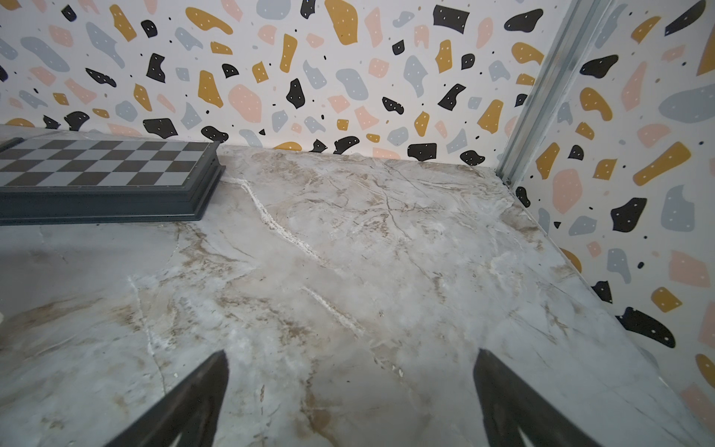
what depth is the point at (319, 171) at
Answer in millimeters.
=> 400 mm
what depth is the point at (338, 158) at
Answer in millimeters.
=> 438 mm
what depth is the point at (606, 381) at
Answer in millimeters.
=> 192 mm
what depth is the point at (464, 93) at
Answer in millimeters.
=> 423 mm
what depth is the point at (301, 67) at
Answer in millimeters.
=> 409 mm
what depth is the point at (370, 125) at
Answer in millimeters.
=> 459 mm
